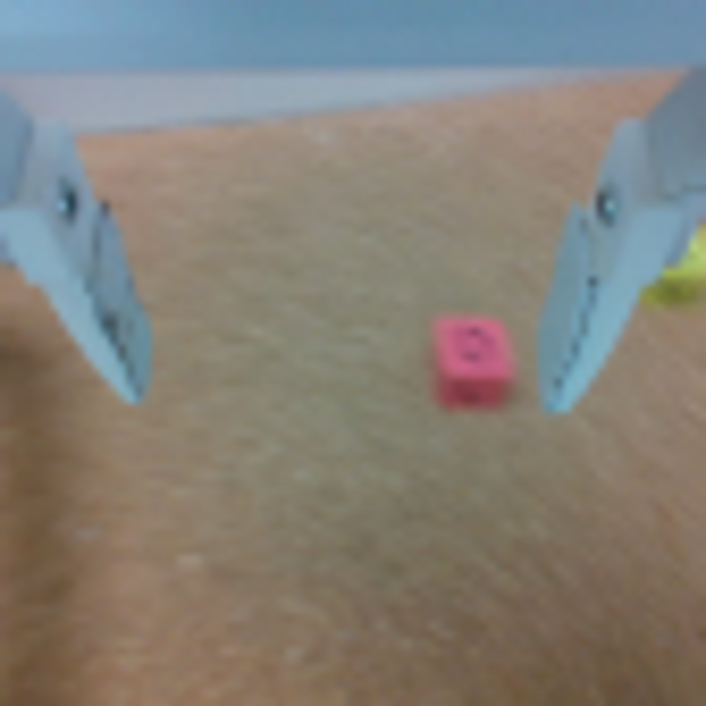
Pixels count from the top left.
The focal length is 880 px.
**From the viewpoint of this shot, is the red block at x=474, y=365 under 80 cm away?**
Yep.

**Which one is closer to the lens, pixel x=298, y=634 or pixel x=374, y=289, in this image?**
Pixel x=298, y=634.

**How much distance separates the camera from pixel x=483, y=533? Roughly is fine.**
42 cm.

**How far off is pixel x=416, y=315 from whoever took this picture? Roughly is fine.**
49 cm.

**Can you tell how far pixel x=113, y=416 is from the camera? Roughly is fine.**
45 cm.

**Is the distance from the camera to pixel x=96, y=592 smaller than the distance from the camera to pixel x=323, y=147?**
Yep.

